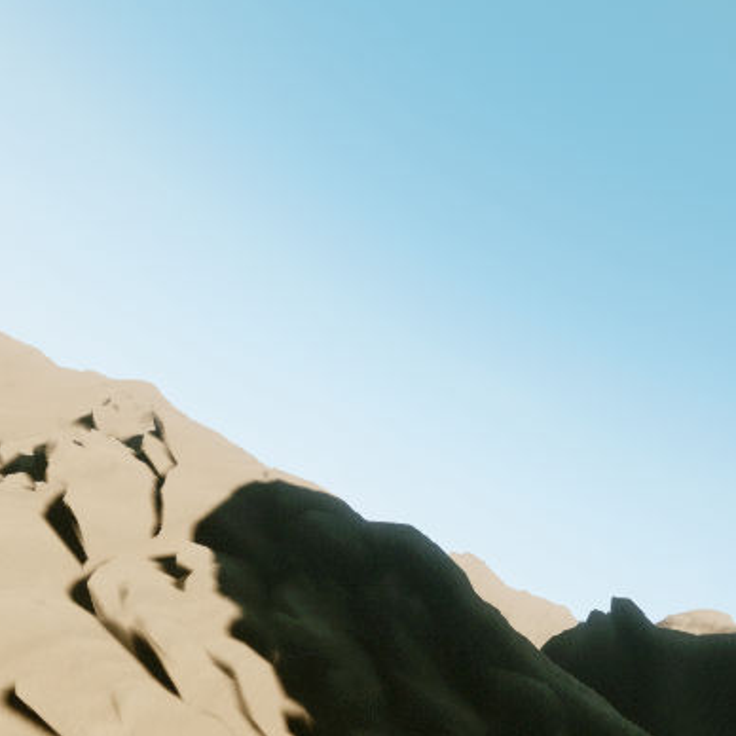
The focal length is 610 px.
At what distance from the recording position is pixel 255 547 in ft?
30.1

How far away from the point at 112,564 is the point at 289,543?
113 inches

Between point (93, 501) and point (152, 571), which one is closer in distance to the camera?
point (152, 571)

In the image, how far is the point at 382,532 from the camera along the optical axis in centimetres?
1079

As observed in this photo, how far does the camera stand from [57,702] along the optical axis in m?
5.63

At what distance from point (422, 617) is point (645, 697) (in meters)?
16.3

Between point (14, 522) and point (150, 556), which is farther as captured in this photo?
point (150, 556)

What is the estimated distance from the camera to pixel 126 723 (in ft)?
19.0

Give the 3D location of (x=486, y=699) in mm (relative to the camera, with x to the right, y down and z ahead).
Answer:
(1827, 5120, 8599)

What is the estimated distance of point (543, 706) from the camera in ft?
28.1

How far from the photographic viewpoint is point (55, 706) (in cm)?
559

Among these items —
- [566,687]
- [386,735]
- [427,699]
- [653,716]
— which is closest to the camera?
[386,735]

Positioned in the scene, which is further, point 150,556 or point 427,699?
point 150,556

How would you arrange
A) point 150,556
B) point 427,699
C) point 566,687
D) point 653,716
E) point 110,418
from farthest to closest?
point 653,716 → point 110,418 → point 566,687 → point 150,556 → point 427,699

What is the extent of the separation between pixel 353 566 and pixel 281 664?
3.05m

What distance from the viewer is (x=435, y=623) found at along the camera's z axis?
9120 mm

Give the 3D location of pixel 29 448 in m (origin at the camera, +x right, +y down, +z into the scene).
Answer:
(-7.10, 1.84, 13.24)

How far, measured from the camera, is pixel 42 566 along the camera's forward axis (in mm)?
7466

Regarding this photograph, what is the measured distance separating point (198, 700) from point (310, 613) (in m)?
1.89

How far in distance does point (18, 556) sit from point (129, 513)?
1.84 meters

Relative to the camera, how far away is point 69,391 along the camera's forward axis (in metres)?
17.6

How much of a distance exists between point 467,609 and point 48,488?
664 centimetres

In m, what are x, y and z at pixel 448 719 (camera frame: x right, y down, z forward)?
(1.09, 4.78, 7.56)
